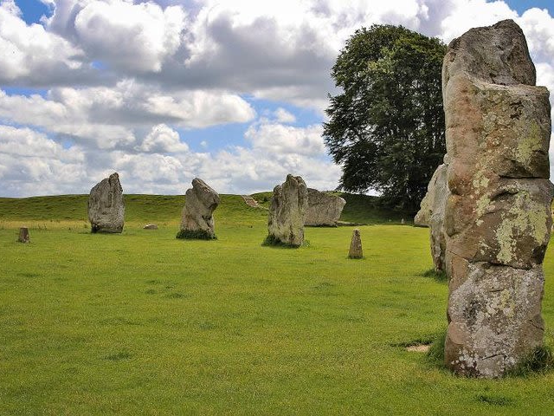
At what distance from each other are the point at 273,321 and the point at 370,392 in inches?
207

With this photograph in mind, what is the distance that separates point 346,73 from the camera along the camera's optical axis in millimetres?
67125

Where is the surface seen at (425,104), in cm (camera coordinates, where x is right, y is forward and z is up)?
(1395, 6037, 972)

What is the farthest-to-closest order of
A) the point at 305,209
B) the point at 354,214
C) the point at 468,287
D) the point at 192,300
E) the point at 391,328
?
the point at 354,214
the point at 305,209
the point at 192,300
the point at 391,328
the point at 468,287

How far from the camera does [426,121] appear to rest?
204ft

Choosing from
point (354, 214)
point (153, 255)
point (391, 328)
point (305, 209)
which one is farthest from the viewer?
point (354, 214)

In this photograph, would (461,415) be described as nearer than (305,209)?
Yes

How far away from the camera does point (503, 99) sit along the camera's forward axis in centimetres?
995

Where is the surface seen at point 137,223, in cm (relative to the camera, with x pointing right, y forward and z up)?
(-1213, 5627, -132)

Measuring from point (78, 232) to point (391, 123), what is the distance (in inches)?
1361

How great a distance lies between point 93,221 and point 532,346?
3287 cm

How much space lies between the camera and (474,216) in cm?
996

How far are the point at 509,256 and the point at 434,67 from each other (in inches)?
2138

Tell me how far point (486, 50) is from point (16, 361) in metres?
9.49

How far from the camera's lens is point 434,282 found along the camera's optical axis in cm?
2067

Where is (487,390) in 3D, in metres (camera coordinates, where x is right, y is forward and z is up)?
(3.05, 9.30, -2.64)

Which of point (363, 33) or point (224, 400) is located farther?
point (363, 33)

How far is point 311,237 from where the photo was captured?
39249mm

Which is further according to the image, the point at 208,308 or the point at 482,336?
the point at 208,308

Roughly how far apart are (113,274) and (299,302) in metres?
7.78

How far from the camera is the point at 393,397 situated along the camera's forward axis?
9135 millimetres

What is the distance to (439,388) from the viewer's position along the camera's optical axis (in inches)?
370

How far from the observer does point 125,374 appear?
10258 millimetres
